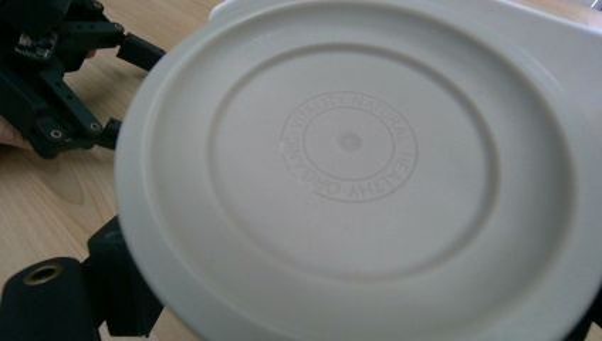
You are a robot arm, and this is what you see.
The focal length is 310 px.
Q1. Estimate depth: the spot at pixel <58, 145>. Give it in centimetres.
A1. I'd estimate 18 centimetres.

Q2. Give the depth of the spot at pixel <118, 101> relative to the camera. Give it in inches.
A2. I'd estimate 11 inches.

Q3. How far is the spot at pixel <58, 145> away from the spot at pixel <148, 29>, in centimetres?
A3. About 21 centimetres apart.

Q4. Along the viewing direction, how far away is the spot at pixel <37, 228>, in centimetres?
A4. It's 21 centimetres away.

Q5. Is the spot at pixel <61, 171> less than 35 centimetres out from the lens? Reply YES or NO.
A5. YES.

